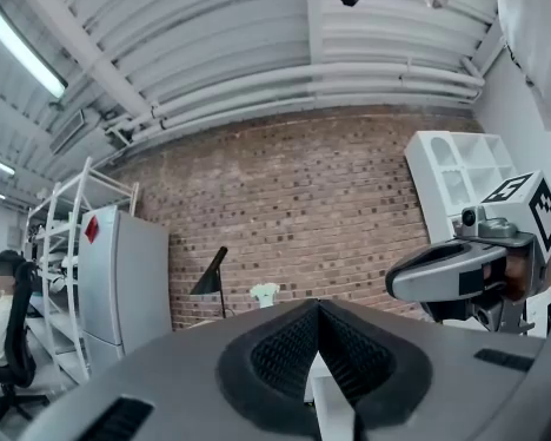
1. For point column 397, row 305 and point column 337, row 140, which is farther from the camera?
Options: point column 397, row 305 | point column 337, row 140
point column 337, row 140
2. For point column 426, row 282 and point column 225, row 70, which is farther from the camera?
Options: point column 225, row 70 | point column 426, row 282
point column 225, row 70
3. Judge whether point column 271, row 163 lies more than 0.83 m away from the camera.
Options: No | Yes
Yes
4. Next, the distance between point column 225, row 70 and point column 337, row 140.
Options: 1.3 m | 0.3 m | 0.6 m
1.3 m
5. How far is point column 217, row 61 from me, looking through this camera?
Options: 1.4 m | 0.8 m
1.4 m
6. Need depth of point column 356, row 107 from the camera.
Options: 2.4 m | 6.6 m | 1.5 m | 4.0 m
1.5 m
